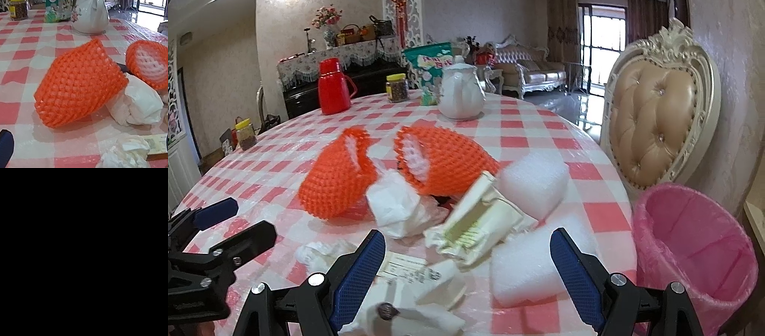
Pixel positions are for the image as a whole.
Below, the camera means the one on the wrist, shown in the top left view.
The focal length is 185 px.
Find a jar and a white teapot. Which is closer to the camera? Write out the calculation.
Jar: pixel (19, 7), depth ≈ 73.6 cm
White teapot: pixel (91, 11), depth ≈ 54.0 cm
Comparison: 54.0 < 73.6
Closer to the camera: white teapot
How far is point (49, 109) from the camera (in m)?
0.200
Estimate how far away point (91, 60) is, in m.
0.213
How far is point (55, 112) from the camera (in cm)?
20.1
